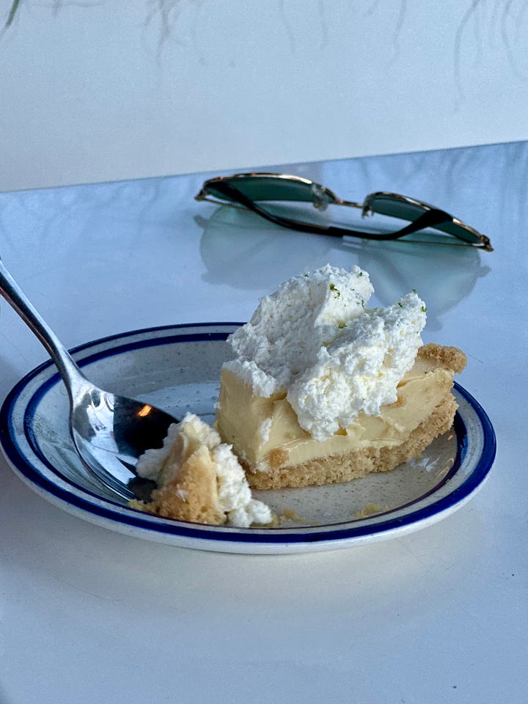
What's farther from the viewpoint: the slice of key lime pie or the sunglasses lens at x=269, y=188?
Answer:
The more distant is the sunglasses lens.
What's farther from the viewpoint: the sunglasses or the pale yellow custard filling?
Answer:
The more distant is the sunglasses.
I'm curious how wide the slice of key lime pie is.
Answer:
Somewhere near 8.5 centimetres.
